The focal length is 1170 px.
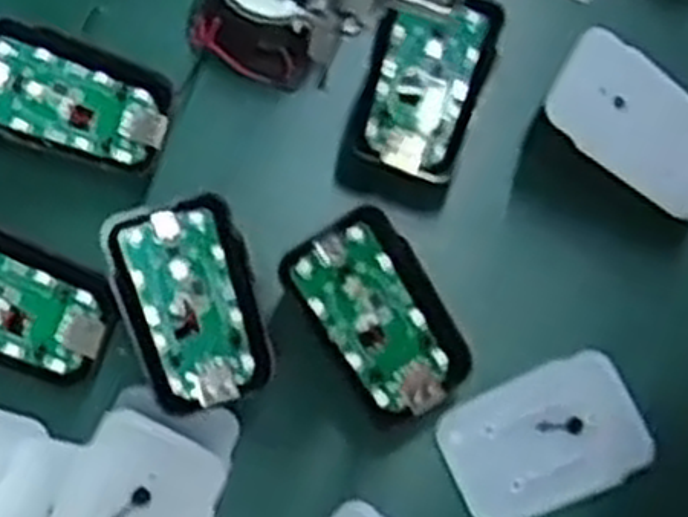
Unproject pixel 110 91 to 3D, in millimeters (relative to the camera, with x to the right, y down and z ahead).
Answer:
(-85, -61, 423)

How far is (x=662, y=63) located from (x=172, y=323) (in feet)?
0.67

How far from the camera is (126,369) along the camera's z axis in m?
0.40

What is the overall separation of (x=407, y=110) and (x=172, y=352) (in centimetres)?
12.5

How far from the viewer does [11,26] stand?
1.346ft

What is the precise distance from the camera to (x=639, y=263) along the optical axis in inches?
17.44

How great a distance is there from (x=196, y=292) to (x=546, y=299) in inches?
5.51

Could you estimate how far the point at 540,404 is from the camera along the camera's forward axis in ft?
1.37

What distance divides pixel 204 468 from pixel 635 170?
185mm

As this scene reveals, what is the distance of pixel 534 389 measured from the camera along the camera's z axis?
42.1 centimetres

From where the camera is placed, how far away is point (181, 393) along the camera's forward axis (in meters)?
0.39

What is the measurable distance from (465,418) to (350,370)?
0.05 metres

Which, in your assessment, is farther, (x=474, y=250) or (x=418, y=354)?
(x=474, y=250)

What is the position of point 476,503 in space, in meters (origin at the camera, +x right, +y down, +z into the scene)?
(0.046, 0.085, 0.407)

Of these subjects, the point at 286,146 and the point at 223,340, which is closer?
the point at 223,340

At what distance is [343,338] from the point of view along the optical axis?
1.305ft

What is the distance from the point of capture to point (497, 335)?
459mm

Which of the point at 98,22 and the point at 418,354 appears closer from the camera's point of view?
the point at 418,354

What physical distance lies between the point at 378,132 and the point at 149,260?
3.92 inches

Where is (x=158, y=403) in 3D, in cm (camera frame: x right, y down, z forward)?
(-6.2, 4.9, 39.2)

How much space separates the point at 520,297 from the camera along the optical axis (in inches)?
17.92
